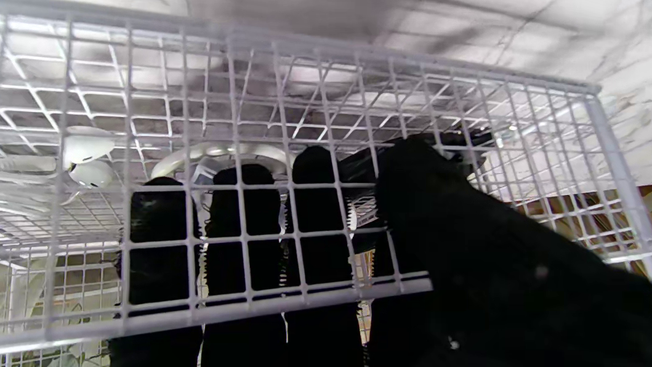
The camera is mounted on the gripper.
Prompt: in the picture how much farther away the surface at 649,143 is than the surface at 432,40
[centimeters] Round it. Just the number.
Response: 21

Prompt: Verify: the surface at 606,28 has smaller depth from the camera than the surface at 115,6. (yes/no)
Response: no

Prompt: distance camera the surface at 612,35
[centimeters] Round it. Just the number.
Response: 18

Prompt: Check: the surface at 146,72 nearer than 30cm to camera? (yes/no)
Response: yes

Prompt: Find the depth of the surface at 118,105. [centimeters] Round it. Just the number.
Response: 16

